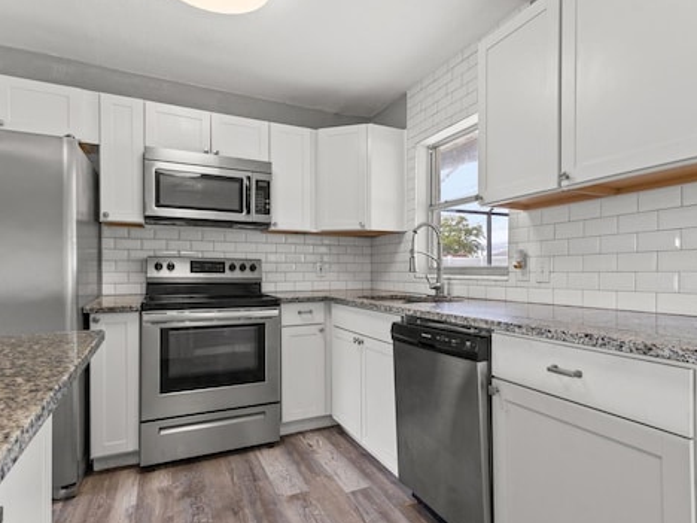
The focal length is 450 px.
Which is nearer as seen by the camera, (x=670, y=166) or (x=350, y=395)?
(x=670, y=166)

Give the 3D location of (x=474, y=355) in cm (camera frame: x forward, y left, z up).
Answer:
(160, -46, -34)

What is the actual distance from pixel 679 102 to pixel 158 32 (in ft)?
8.70

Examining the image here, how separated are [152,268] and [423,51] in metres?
2.24

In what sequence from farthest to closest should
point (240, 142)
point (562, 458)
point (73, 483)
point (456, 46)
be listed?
point (240, 142), point (456, 46), point (73, 483), point (562, 458)

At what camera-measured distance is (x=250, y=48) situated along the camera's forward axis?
9.43 ft

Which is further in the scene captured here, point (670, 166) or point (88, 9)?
point (88, 9)

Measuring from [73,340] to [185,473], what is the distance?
64.3 inches

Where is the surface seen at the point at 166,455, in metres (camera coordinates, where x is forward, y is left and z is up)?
(2.61, 1.02, -1.10)

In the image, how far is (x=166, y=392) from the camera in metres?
2.65

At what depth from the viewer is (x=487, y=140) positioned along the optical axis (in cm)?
212

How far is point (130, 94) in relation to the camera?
329 cm

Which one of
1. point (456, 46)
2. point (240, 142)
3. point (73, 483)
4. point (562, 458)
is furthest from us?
point (240, 142)

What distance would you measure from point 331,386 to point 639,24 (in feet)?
8.36

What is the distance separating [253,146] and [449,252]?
1.56 meters

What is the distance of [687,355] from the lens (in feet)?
3.16

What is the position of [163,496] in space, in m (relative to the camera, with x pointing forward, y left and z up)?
(2.26, 0.90, -1.15)

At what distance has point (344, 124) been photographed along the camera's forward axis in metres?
4.02

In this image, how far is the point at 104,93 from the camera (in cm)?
316

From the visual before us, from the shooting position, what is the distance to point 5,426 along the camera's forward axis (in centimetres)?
59

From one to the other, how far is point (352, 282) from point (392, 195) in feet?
2.94

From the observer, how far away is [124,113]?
2.95 m

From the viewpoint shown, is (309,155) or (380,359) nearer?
(380,359)
